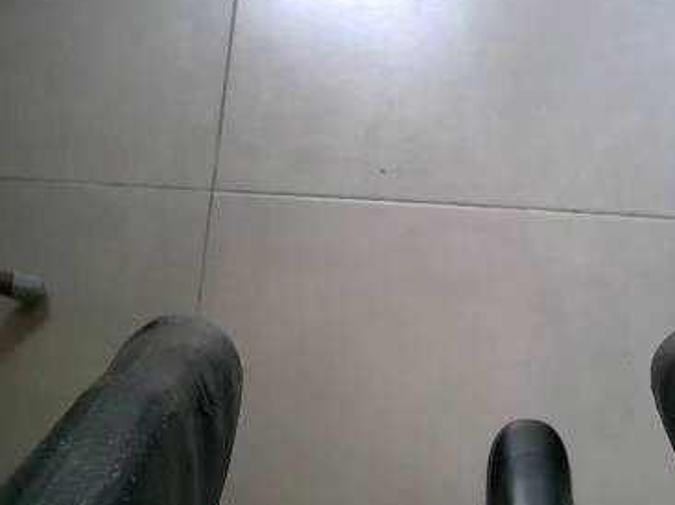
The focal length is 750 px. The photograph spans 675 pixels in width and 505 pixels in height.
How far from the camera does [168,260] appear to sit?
73.7 cm

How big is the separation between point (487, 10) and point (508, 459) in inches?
16.50

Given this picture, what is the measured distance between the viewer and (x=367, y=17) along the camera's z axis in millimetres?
745

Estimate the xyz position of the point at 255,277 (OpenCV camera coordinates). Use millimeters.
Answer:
(-76, 25, 716)

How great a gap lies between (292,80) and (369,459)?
36.8cm

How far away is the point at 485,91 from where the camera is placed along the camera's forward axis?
708 mm

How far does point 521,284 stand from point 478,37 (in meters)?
0.239

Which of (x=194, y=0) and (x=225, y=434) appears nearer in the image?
(x=225, y=434)

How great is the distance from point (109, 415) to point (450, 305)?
0.616 meters

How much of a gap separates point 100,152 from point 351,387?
1.134 ft

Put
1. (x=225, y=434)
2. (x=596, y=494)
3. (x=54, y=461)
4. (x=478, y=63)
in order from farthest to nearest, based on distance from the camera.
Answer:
(x=478, y=63) > (x=596, y=494) > (x=225, y=434) > (x=54, y=461)

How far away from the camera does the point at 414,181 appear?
704 mm

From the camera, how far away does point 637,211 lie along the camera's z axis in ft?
2.165

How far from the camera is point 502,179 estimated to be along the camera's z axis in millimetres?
689

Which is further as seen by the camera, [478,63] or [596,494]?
[478,63]

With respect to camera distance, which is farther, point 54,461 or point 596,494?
point 596,494

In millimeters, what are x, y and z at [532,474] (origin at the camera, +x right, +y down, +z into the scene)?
(159, 182, 590)

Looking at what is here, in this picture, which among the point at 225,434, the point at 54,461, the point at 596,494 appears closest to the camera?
the point at 54,461

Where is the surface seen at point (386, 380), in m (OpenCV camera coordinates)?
(0.044, 0.116, 0.670)

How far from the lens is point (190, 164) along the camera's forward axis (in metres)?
0.751

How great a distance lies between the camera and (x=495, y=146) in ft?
2.285

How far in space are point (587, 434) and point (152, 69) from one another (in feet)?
1.787

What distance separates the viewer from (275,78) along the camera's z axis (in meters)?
0.750
